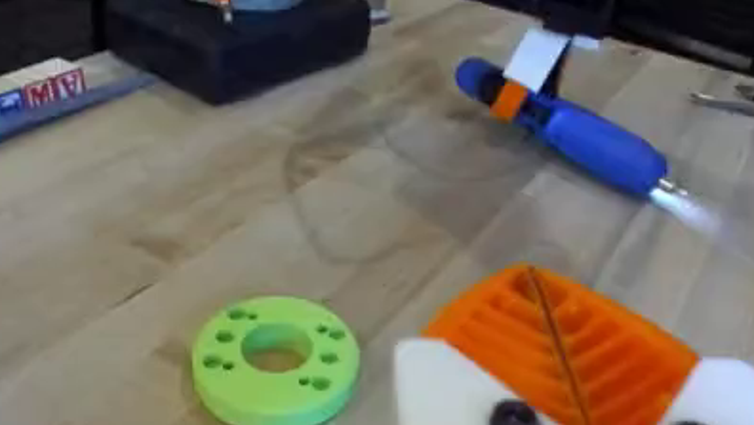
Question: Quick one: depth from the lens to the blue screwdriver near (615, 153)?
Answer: 564 millimetres.

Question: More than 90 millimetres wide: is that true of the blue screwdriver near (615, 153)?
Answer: No.

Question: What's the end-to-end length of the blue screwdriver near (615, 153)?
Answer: 218 millimetres.

